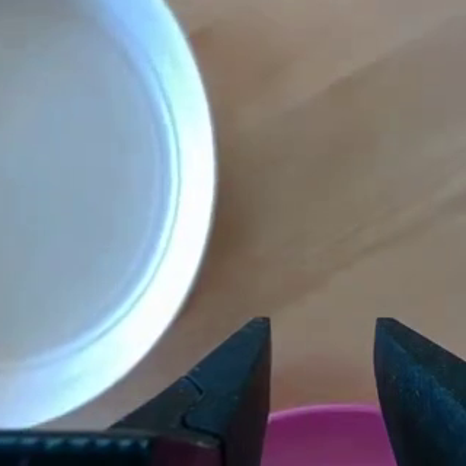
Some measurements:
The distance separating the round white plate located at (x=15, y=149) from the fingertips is 6.3 inches.
